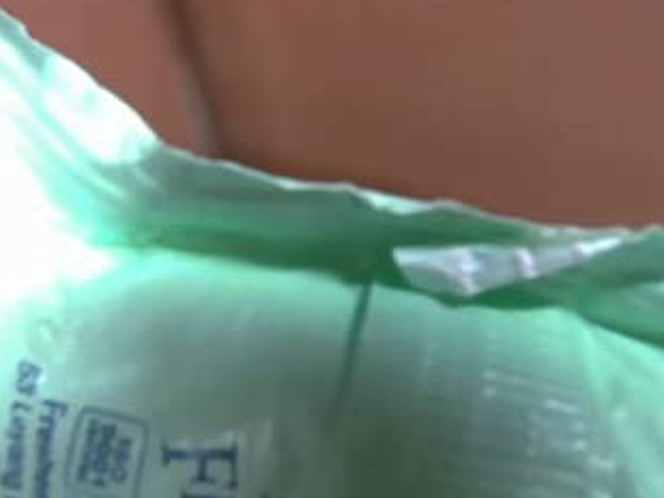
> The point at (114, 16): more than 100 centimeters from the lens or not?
Nope.
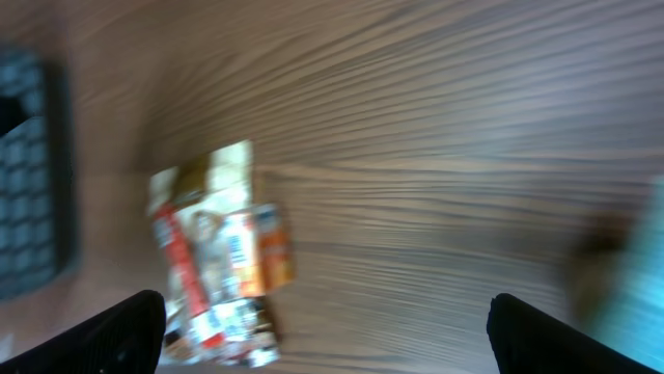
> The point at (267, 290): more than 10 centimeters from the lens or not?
Yep.
